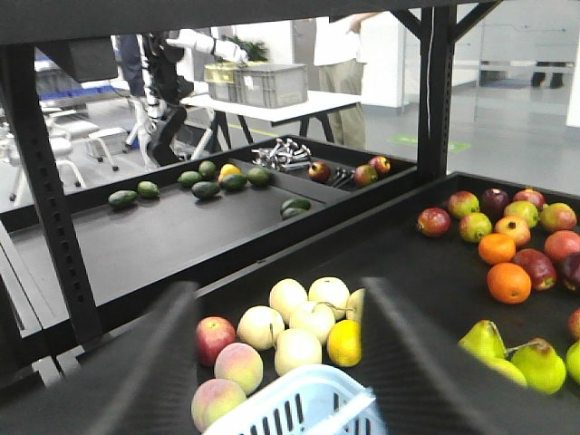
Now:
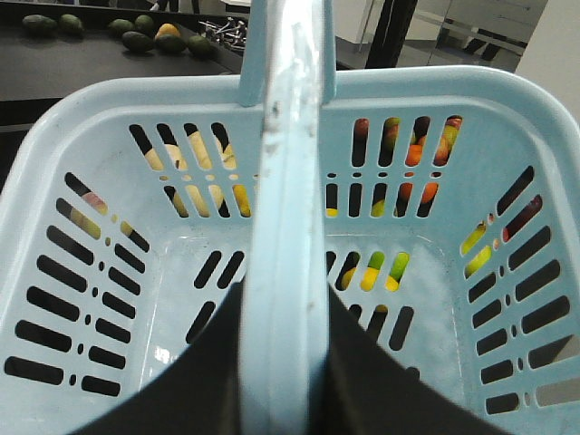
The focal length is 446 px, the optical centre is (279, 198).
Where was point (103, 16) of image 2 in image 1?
[171, 173]
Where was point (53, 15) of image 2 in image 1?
[132, 186]
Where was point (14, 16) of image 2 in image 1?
[101, 196]
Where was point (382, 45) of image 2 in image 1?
[429, 138]
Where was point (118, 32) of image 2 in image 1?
[186, 183]
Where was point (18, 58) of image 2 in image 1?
[112, 238]
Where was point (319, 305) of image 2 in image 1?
moved
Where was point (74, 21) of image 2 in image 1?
[150, 186]
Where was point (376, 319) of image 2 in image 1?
out of view
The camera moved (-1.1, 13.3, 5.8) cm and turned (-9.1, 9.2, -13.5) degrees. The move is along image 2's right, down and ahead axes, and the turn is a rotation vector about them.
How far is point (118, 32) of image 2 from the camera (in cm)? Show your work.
In image 1: (186, 183)
Lens distortion: small
With the camera's turn undone = (186, 183) rotated by (9.1, -9.2, 13.5) degrees = (121, 77)
Shift in y = 77 - 32 = 45 px
Pixels from centre = 77 - 198 = -121 px
Depth = (focal length · move down - pixels from centre · move ahead) / shift = (446 · 13.3 - (-121) · 5.8) / 45 = (5931.8 - (-701.8)) / 45 = 6633.6 / 45 = 147.4 cm
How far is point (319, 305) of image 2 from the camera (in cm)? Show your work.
In image 1: it moved, so can't triangulate
Depth ≈ 8.7 cm
